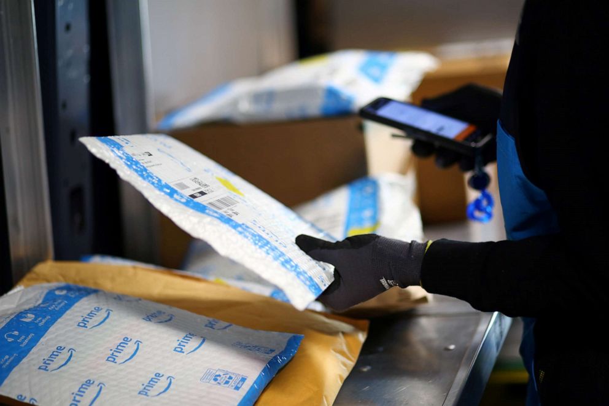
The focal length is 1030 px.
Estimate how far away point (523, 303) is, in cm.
124.7
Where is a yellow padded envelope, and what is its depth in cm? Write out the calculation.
Location: (240, 310)
Edge pixels: (41, 263), (353, 364)
Span in pixels = √((353 − 41)² + (364 − 263)²) = 328 px
True span ≈ 44.8 cm
Depth = focal length × true span ÷ span in pixels = 1030 × 44.8 ÷ 328 = 140.7 cm
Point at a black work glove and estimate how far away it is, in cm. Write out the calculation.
Location: (364, 266)
Edge pixels: (301, 249), (421, 263)
Span in pixels = √((421 − 301)² + (263 − 249)²) = 121 px
True span ≈ 15.4 cm
Depth = focal length × true span ÷ span in pixels = 1030 × 15.4 ÷ 121 = 131.1 cm
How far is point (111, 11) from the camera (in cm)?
179.8
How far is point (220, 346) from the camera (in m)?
1.263
